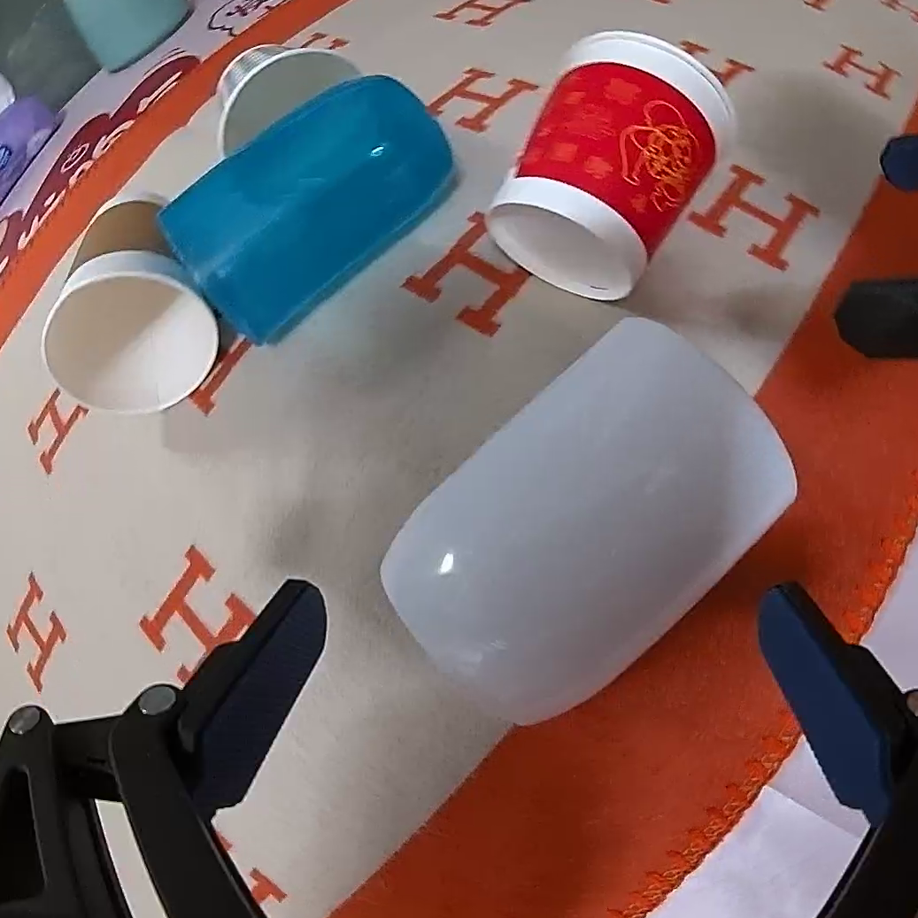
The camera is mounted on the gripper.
width of the white frosted cup located at column 609, row 506: 5.8 centimetres.
viewer distance to the white frosted cup located at column 609, row 506: 10.4 centimetres.
the orange-and-cream H-pattern cloth located at column 555, row 882 range from camera: 12.8 centimetres.
